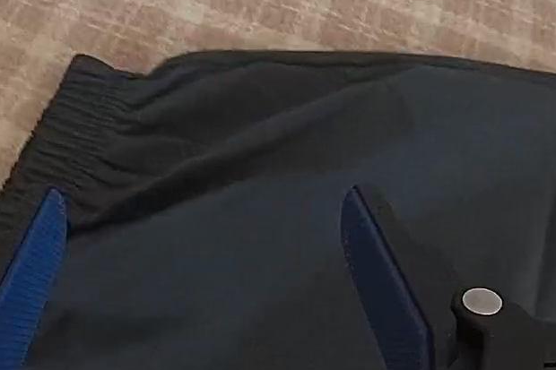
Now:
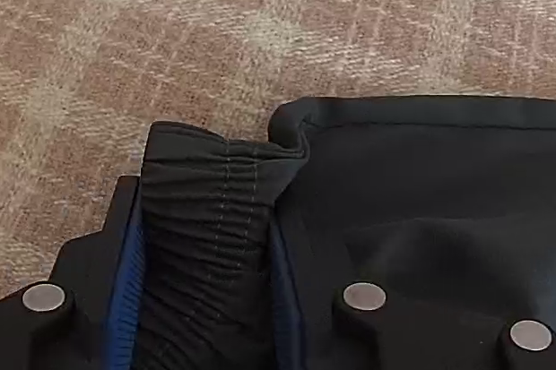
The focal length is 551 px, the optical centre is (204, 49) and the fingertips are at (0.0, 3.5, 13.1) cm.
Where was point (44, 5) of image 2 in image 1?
out of view
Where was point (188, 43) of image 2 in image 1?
[137, 15]
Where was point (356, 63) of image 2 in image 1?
[244, 29]
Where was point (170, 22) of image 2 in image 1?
[126, 2]
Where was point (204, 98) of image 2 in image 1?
[145, 48]
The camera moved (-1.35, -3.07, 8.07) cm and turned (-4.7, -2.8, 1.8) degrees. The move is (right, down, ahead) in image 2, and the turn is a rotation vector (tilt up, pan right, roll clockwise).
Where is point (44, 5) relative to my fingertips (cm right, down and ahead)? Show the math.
In image 1: out of view, so can't triangulate
Depth ~ 15.5 cm
Right of the camera = (x - centre x) * depth / focal length = (44 - 204) * 15.5 / 551 = -4.5 cm
Down from the camera = (y - centre y) * depth / focal length = (5 - 49) * 15.5 / 551 = -1.2 cm
From the fingertips = (right, down, depth) - fingertips = (-4.5, -1.2, 15.5) - (0.0, 3.5, 13.1) = (-4.5, -4.7, 2.4) cm
If I closed now, would that point be between the fingertips? no
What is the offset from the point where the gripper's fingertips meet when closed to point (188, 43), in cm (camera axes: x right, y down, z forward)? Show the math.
In image 1: (137, 15)
Lens distortion: small
With the camera's turn undone = (137, 15) rotated by (4.7, 2.8, -1.8) degrees = (162, -29)
Disparity in y = -29 - 43 = -72 px
Pixels from centre = -29 - 49 = -78 px
Depth = (focal length * move down - pixels from centre * move ahead) / disparity = (551 * (-3.07) - (-78) * 8.07) / (-72) = (-1691.57 - (-629.46)) / (-72) = -1062.11 / (-72) = 14.8 cm
Right of the camera = (x - centre x) * depth / focal length = (188 - 204) * 14.8 / 551 = -0.4 cm
Down from the camera = (y - centre y) * depth / focal length = (43 - 49) * 14.8 / 551 = -0.2 cm
From the fingertips = (right, down, depth) - fingertips = (-0.4, -0.2, 14.8) - (0.0, 3.5, 13.1) = (-0.4, -3.7, 1.7) cm
If I closed now, would that point be between the fingertips? no
